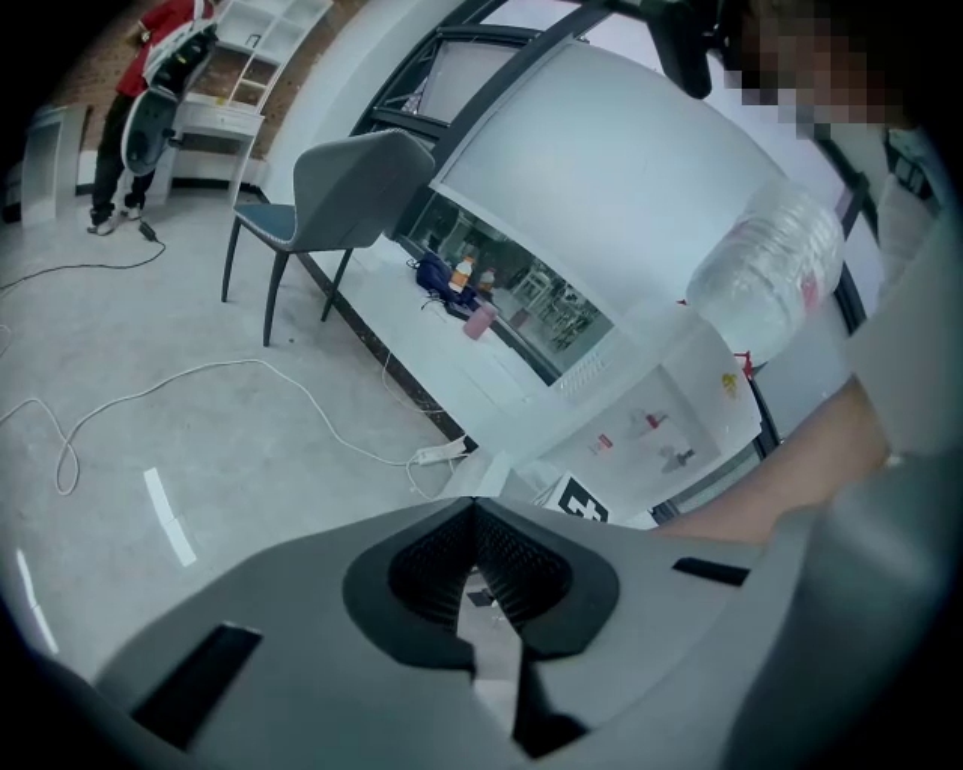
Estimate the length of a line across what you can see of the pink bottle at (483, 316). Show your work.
Actual size ≈ 14.7 cm
Edges: (467, 335), (493, 305)
Size in pixels = √((493 - 467)² + (335 - 305)²) = 40 px
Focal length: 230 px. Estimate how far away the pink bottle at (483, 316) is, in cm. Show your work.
Depth = focal length × actual size / size in pixels = 230 × 14.7 / 40 = 84.5 cm
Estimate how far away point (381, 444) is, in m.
0.768
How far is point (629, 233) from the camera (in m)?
0.746
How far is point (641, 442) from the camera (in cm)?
37.6
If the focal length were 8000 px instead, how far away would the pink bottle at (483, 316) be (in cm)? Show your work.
Depth = focal length × actual size / size in pixels = 8000 × 14.7 / 40 = 2940.0 cm
